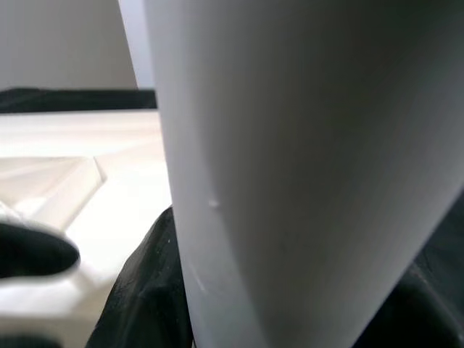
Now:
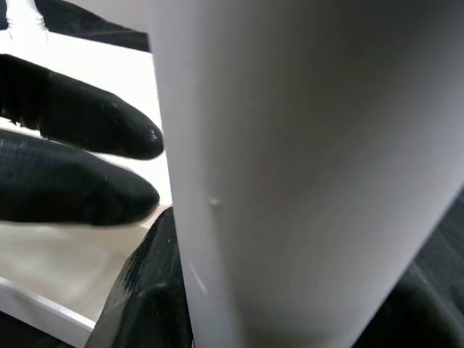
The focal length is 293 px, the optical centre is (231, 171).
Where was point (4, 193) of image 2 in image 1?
out of view
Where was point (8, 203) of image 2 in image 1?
out of view
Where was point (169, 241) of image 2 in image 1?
on the gripper
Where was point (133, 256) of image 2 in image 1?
on the gripper
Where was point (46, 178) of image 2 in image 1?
out of view
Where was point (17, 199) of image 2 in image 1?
out of view
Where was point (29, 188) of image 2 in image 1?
out of view
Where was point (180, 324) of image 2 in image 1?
on the gripper
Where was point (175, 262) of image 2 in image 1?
on the gripper
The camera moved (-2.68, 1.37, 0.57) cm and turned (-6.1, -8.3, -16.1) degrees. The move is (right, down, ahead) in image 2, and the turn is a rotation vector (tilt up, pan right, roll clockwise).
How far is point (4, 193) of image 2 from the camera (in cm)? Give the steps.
In image 1: out of view, so can't triangulate
Depth: about 7.4 cm
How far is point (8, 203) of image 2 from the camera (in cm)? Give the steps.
In image 1: out of view, so can't triangulate
Depth: about 7.6 cm
